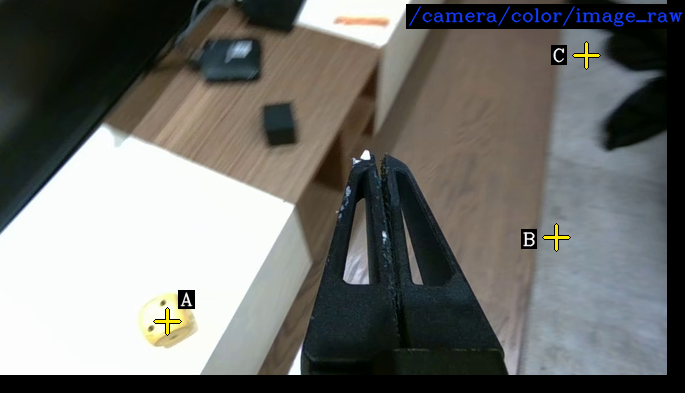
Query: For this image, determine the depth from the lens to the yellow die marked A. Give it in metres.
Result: 0.445 m.
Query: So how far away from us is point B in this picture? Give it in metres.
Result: 0.917 m.
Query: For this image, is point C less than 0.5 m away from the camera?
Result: No.
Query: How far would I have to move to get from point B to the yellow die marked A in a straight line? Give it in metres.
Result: 0.885 m.
